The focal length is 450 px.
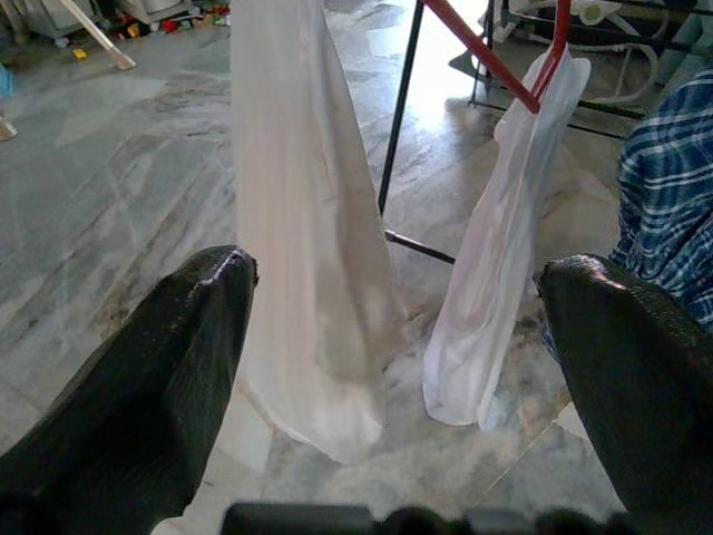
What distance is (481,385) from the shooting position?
2.148 ft

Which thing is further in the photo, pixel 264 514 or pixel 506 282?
pixel 506 282

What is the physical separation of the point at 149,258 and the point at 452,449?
0.763 metres

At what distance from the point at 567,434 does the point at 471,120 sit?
0.917m

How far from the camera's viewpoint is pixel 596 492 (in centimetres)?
72.1

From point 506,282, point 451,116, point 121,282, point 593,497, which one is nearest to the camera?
point 506,282

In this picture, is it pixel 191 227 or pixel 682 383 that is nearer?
pixel 682 383

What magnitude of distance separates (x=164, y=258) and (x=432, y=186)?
2.220ft

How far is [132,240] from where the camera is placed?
106.6cm

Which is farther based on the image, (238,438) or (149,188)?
(149,188)

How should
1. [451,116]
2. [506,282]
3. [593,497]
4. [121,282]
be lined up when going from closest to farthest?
[506,282] → [593,497] → [121,282] → [451,116]

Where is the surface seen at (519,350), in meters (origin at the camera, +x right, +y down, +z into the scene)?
(0.319, 0.167, 0.882)

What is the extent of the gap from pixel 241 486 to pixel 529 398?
52.3 cm

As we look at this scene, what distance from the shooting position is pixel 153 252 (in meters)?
1.041

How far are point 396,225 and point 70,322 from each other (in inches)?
28.83

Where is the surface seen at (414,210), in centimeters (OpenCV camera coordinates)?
(14.4, -13.6, 111.4)

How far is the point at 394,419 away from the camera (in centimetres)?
79.6

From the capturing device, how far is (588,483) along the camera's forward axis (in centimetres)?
73.0

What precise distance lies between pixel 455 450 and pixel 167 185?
3.097ft

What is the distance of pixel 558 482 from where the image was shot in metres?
0.731

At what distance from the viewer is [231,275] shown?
0.082 m

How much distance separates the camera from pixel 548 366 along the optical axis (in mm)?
860

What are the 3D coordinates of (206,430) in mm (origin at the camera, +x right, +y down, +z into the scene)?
(-25, 28, 75)
